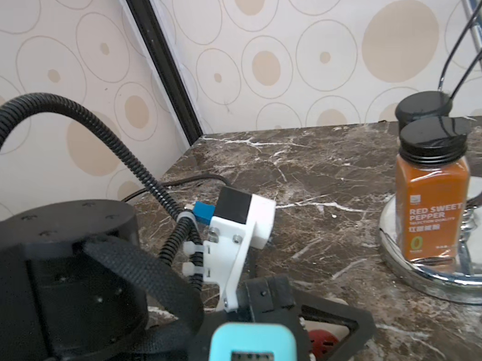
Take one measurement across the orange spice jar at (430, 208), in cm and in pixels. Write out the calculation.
True span: about 11.0 cm
Edge pixels: (428, 260), (436, 117)
Span in the image = sqrt((436 - 428)^2 + (260 - 117)^2) = 143 px
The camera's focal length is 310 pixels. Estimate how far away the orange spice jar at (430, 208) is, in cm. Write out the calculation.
Distance from the camera = focal length * true span / span in the image = 310 * 11.0 / 143 = 23.8 cm
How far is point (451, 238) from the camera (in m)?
0.25
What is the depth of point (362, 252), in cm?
33.0
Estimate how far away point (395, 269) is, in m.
0.30
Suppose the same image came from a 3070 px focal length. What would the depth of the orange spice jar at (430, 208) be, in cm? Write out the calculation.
Distance from the camera = focal length * true span / span in the image = 3070 * 11.0 / 143 = 236.2 cm
